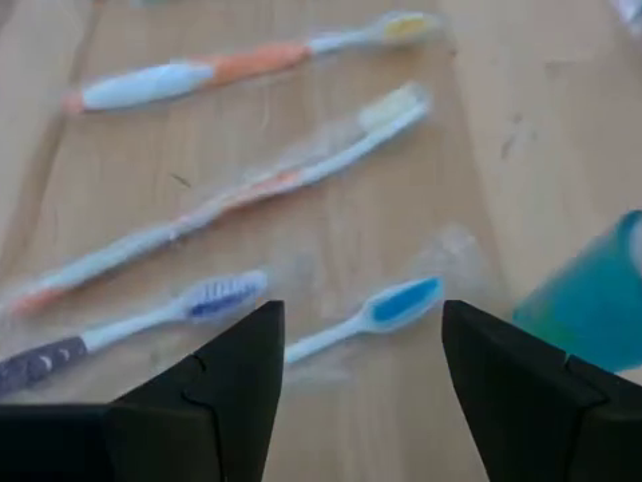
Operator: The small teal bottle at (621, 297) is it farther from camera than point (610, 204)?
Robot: no
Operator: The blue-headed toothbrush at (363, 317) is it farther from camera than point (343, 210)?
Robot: no
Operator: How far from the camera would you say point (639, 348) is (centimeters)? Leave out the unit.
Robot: 10.7
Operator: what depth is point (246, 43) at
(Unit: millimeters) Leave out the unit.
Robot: 223
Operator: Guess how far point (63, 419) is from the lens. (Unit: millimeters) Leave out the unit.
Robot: 35
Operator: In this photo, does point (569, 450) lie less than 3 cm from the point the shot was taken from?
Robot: no
